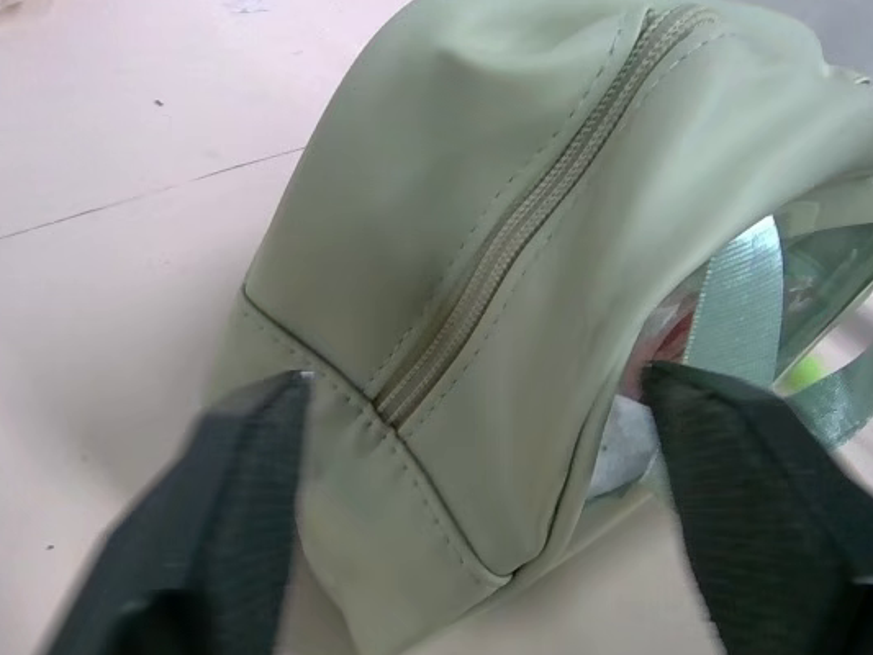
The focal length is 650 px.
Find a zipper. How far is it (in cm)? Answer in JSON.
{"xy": [662, 30], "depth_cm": 11.0}
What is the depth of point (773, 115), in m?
0.116
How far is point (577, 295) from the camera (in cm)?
10.3
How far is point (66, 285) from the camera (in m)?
0.217
